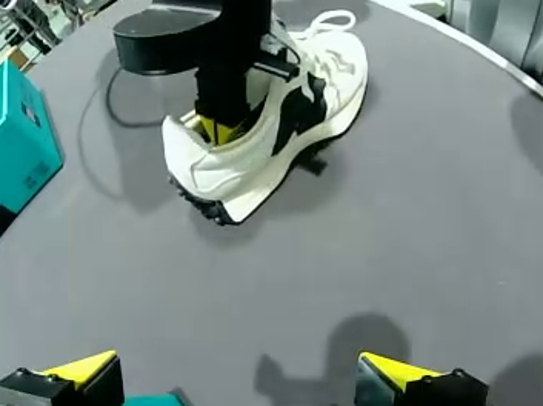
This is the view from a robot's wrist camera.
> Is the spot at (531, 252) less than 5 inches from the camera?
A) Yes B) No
B
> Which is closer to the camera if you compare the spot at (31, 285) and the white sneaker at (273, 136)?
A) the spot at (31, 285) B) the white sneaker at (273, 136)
B
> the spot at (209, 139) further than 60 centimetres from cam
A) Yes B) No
B
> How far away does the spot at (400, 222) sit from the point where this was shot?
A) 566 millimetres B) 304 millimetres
B
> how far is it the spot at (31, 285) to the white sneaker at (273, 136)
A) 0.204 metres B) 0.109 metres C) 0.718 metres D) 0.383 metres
D
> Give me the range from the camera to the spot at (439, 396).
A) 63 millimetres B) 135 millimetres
A
